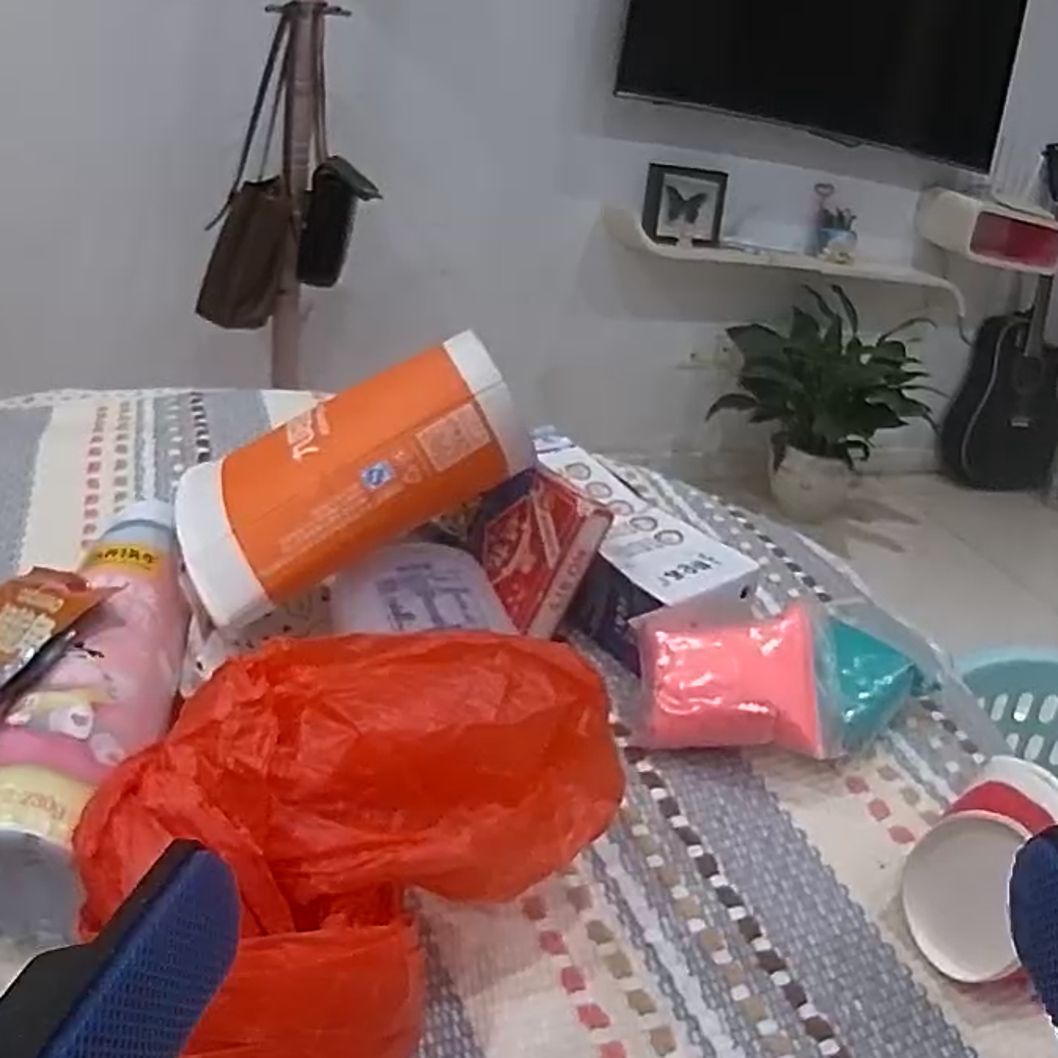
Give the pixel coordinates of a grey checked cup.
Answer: not found
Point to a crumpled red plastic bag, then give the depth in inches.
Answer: [359, 794], 8 in
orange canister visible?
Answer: yes
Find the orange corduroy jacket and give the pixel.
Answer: not in the image
